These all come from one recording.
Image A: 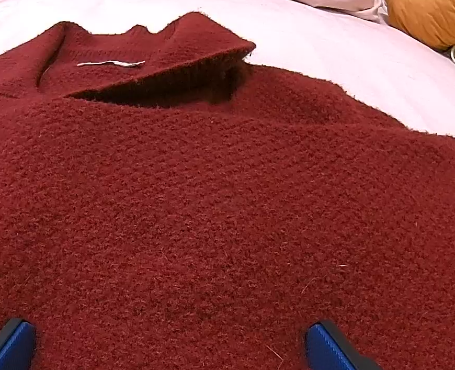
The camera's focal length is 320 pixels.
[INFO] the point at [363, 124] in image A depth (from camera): 17.3cm
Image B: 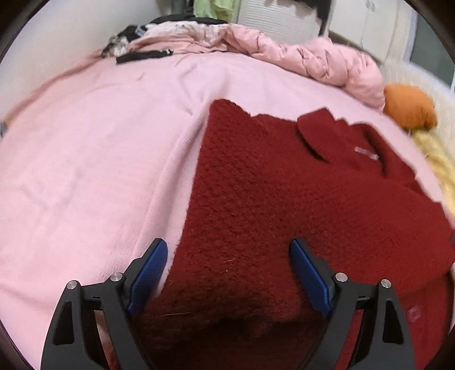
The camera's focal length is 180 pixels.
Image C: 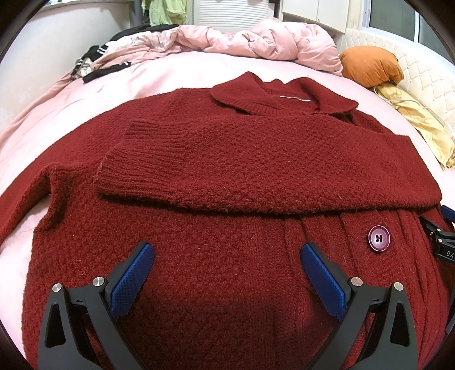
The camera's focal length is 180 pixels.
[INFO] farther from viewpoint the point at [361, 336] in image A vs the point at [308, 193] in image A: the point at [308, 193] in image A
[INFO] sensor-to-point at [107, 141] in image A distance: 13.8cm
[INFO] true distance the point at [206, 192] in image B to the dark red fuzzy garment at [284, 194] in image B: 5.6cm
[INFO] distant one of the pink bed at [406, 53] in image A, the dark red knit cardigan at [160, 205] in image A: the pink bed
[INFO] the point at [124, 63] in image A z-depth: 23.2cm
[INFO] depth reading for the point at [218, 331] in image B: 7.1cm
